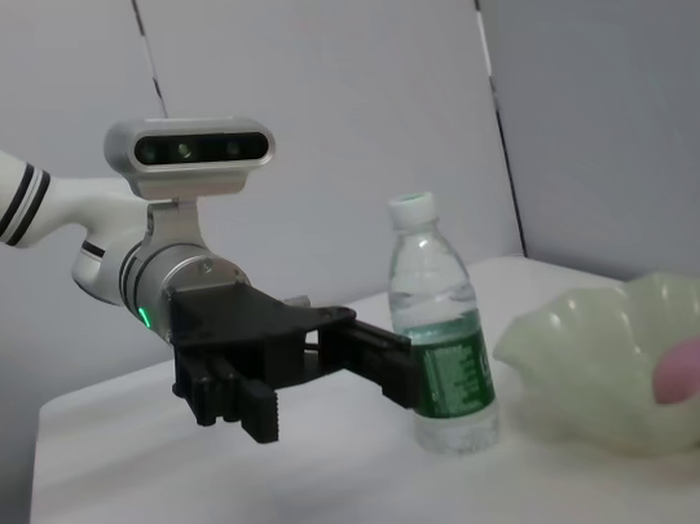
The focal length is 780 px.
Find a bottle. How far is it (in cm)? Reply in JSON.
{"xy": [434, 309], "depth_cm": 52.4}
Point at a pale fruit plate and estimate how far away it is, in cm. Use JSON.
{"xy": [589, 349], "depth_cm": 60.3}
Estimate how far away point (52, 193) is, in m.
0.53
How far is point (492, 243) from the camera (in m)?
1.00
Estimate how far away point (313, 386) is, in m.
0.72
